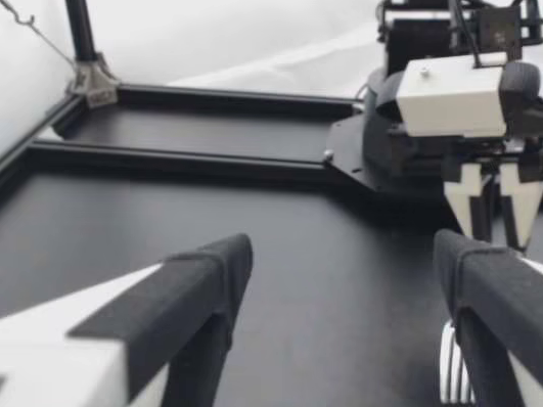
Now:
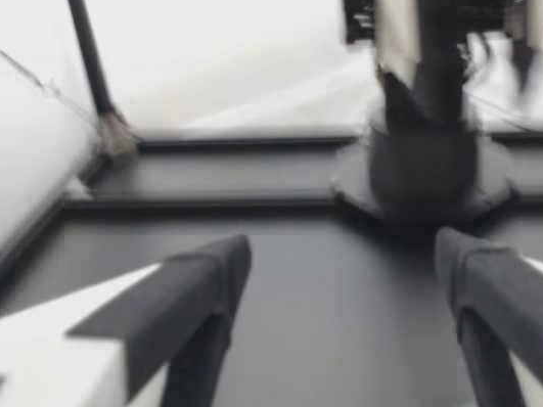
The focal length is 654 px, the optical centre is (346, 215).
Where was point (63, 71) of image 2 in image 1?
[45, 10]
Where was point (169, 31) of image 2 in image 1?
out of view
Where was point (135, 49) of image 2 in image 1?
out of view
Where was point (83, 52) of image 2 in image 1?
out of view
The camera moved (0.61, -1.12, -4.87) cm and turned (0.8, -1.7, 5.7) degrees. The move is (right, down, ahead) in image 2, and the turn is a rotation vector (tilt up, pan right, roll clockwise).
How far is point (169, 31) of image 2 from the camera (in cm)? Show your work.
In image 1: out of view, so can't triangulate
Estimated depth ≈ 93.4 cm
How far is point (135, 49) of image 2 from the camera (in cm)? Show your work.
In image 1: out of view, so can't triangulate
Estimated depth ≈ 93.8 cm
